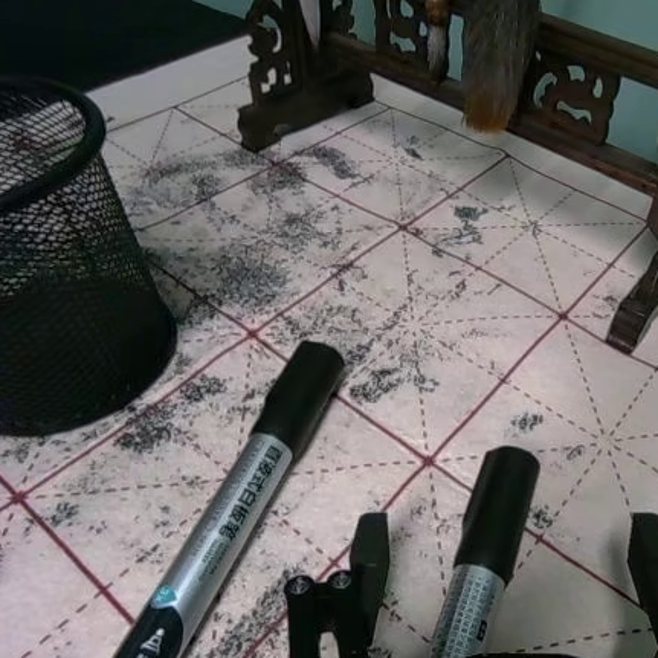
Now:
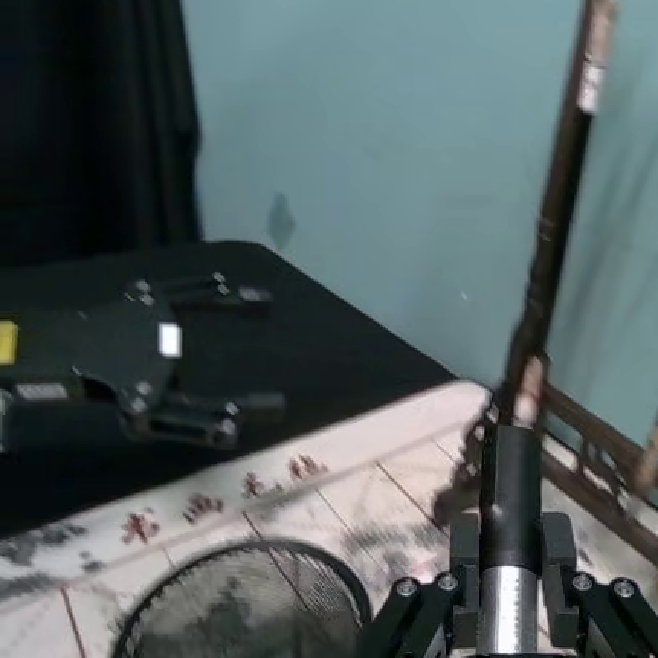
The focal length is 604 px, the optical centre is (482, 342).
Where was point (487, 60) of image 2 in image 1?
out of view
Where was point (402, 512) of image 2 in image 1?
[209, 143]
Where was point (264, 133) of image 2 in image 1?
out of view
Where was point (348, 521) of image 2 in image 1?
[147, 158]
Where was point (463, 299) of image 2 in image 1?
out of view
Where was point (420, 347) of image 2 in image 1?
[217, 5]
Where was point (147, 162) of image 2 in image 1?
out of view
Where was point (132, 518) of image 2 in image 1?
out of view
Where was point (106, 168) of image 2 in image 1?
out of view
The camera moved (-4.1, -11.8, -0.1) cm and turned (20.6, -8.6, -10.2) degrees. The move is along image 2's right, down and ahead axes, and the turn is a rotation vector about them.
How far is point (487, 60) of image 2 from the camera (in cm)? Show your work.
Match in image 1: out of view, so can't triangulate
Estimated depth ≈ 46.2 cm
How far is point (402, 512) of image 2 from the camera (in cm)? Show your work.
Match in image 1: (209, 143)
Lens distortion: small
Without the rotation = (209, 143) rotated by (-20.6, 8.6, 10.2) degrees = (341, 338)
Shift in y = 338 - 512 = -174 px
Pixels from centre = 338 - 342 = -4 px
Depth = (focal length * move down - pixels from centre * move ahead) / shift = (604 * (-11.8) - (-4) * (-0.1)) / (-174) = (-7127.2 - 0.4) / (-174) = -7127.6 / (-174) = 41.0 cm
